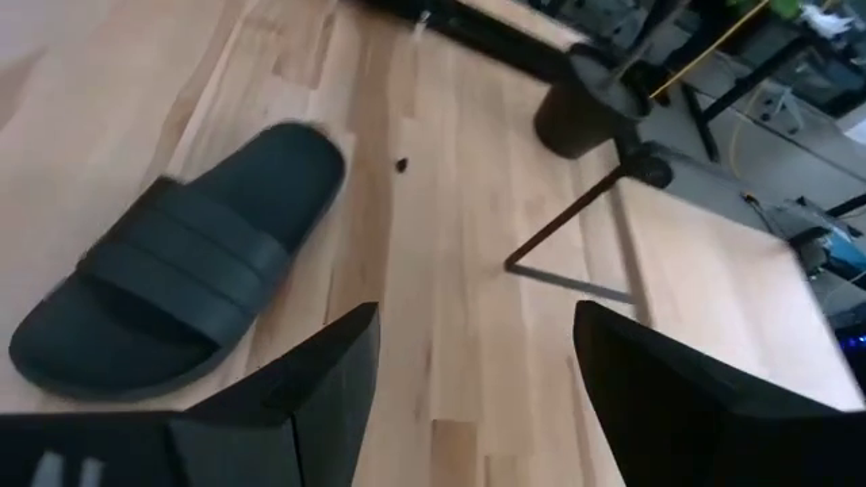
1. Relative to the claw's center line in the wrist camera, how far up or down is the black slide at 140,323? A rough figure will do.
Down 0.07 m
2. Lateral offset direction of the black slide at 140,323 relative to the TCP: left or right?
Left
3. How big is the sideways gap from the hand to the strap at 118,264, and which way? A rough figure will do.
Left 0.18 m
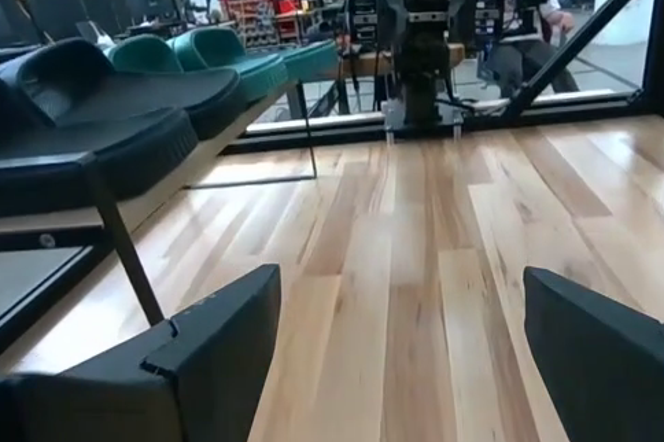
4. Relative to the claw's center line in the wrist camera, how far up or down is the black slide at 66,77? A rough figure will do.
Up 0.04 m
5. Lateral offset direction of the black slide at 66,77 relative to the TCP: left or right?
Left
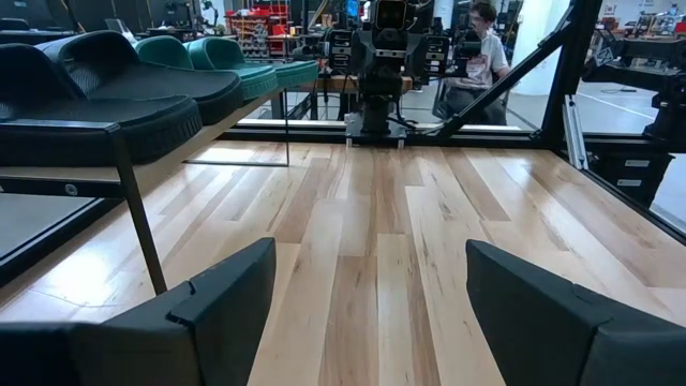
6. Relative to the claw's center line in the wrist camera, how far up or down is the black slide at 97,55? A rough figure will do.
Up 0.07 m
7. Lateral offset direction of the black slide at 97,55 relative to the TCP: left or right?
Left
